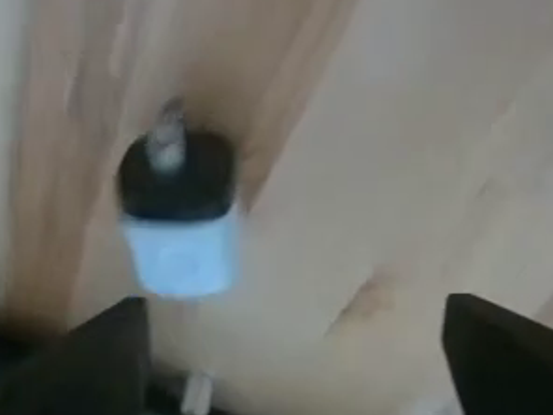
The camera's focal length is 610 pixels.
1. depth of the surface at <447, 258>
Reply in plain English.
It's about 19.0cm away.
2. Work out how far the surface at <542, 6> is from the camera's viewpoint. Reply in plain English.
Looks like 13.6cm.
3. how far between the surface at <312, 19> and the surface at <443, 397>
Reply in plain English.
Best guess: 16.3cm.
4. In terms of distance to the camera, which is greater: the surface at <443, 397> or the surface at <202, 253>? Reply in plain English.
The surface at <443, 397> sits farther back.
